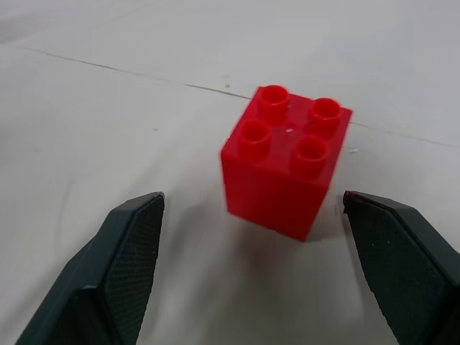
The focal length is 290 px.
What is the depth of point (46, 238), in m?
0.10
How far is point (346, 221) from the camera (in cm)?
10.2
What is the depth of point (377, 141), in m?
0.12
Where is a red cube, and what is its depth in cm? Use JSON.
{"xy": [280, 152], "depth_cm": 7.9}
